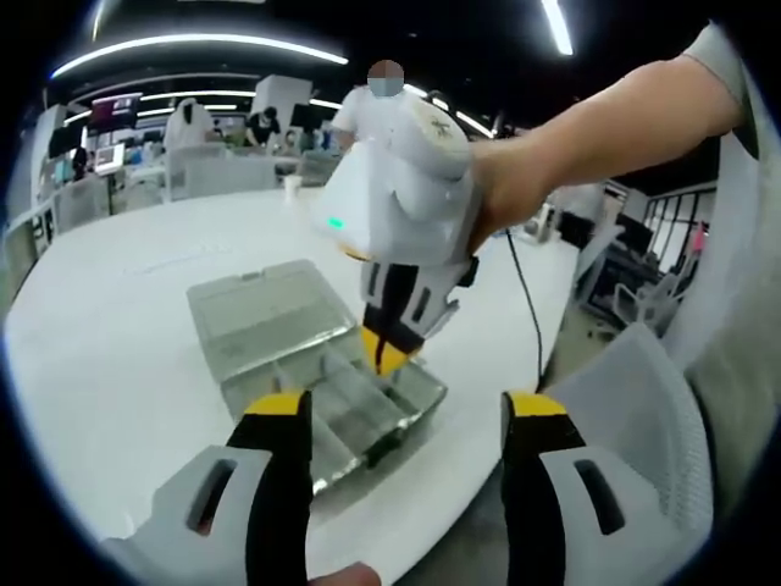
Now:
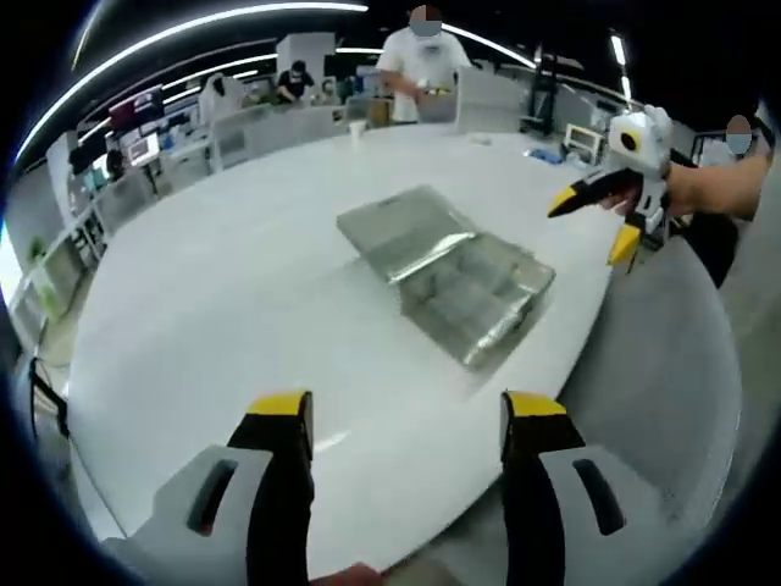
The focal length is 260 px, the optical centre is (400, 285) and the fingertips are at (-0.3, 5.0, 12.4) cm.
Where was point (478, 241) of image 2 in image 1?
[356, 335]
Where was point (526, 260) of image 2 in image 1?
[412, 370]
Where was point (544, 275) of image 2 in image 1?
[433, 390]
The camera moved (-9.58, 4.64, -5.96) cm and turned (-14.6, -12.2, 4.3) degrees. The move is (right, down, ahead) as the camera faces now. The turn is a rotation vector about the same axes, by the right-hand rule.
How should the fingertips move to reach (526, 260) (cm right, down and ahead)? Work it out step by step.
In image 1: (412, 370)
Lens distortion: too large to triangulate
Estimated depth ≈ 30.5 cm
Right of the camera ≈ 16.2 cm
Down from the camera ≈ -3.1 cm
Offset = (right, down, depth) − fingertips = (16.2, -3.1, 30.5) − (-0.3, 5.0, 12.4) = (16.5, -8.1, 18.1) cm
Between the fingers? no
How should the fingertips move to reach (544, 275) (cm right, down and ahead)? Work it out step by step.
In image 1: (433, 390)
Lens distortion: too large to triangulate
Estimated depth ≈ 28.7 cm
Right of the camera ≈ 17.9 cm
Down from the camera ≈ -1.2 cm
Offset = (right, down, depth) − fingertips = (17.9, -1.2, 28.7) − (-0.3, 5.0, 12.4) = (18.2, -6.2, 16.3) cm
Between the fingers? no
